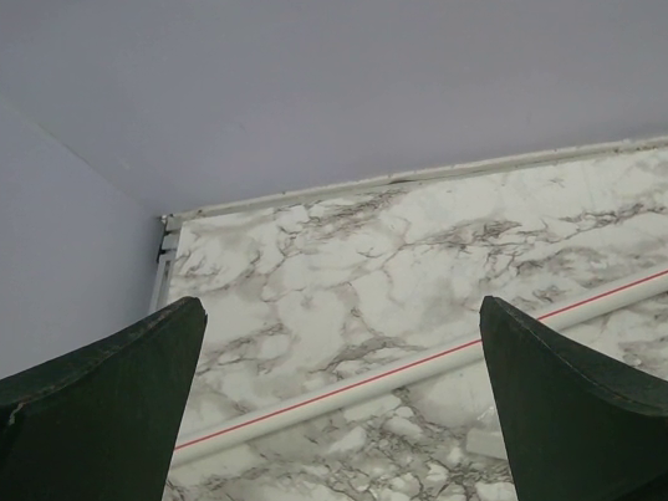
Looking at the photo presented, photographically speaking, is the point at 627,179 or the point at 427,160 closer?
the point at 627,179

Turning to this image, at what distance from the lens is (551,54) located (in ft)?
1.416

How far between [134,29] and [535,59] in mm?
362

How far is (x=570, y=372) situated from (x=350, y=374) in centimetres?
43.5

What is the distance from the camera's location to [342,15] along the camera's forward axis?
0.410m

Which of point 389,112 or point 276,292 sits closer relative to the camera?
point 389,112

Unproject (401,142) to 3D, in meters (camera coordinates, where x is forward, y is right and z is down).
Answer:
(0.553, 0.077, -0.124)

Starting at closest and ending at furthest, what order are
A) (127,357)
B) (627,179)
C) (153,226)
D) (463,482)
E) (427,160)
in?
(127,357)
(463,482)
(627,179)
(427,160)
(153,226)

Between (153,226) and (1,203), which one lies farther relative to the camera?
(153,226)

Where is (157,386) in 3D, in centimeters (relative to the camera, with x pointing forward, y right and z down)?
(11.9, -4.2, 3.2)

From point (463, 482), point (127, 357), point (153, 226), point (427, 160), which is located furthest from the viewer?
point (153, 226)

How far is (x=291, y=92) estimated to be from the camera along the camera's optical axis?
0.495m

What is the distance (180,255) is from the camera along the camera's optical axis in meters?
0.657

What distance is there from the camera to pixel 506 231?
51.9cm

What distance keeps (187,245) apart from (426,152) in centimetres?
33.5

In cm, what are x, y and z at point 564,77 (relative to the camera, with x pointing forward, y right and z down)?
(45.6, 22.3, -16.8)

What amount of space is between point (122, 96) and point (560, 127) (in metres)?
0.465

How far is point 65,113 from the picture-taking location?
1.756 feet

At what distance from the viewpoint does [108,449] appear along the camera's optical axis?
3.81 inches

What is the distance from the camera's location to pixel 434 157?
0.575m

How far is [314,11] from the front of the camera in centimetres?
40.8

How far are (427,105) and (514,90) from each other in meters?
0.088

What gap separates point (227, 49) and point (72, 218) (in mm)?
285
